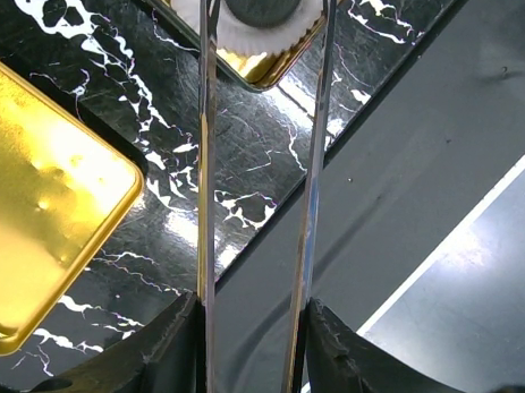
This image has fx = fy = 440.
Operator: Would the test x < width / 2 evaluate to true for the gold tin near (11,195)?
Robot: yes
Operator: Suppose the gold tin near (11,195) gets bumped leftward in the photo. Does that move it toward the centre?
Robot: no
